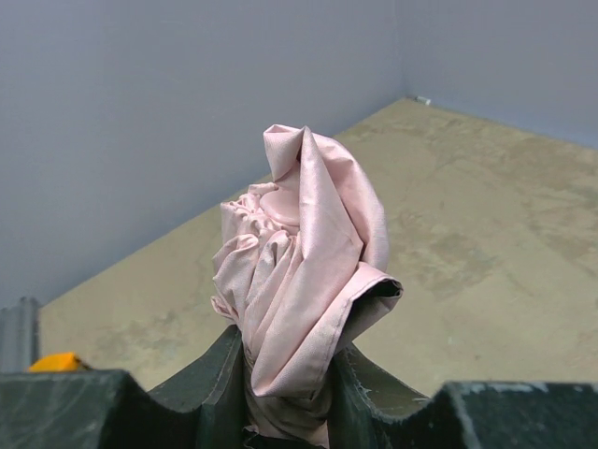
what is distance of point 588,400 to the camera
Reply in plain English.
=> That's 1.3in.
How far are point 440,400 and point 320,347 from each other? Reply in plain English.
=> About 2.0in.
Measure how far point 588,400 and point 206,409 are from each other. Reply in plain English.
=> About 2.1in, straight-line.
Point 206,409 vs point 176,342, which is nearer the lens? Reply in plain English.
=> point 206,409
How far apart are point 176,342 and point 26,289 in real space, point to point? Reply in plain English.
=> Approximately 11.9in.
Which is closer: point 255,343, point 440,400? Reply in plain English.
=> Should be point 440,400.
Which of these is closer to the viewer: point 26,289 or point 320,347? Reply in plain English.
=> Looks like point 320,347.
